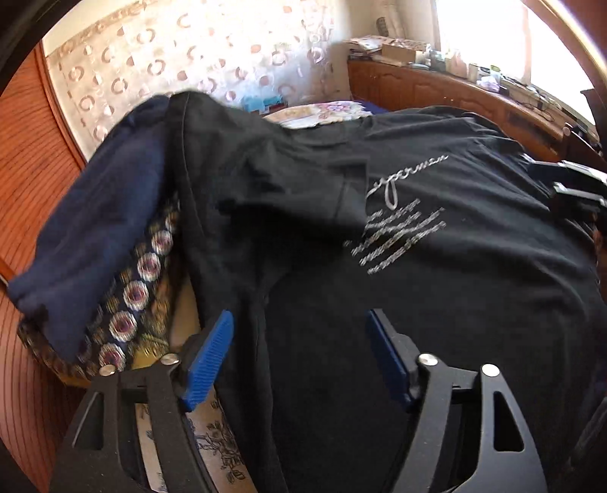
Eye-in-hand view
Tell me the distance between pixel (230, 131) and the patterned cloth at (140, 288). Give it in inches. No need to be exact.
6
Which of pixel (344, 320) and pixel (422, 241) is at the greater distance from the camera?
pixel (422, 241)
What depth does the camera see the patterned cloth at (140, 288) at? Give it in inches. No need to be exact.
5
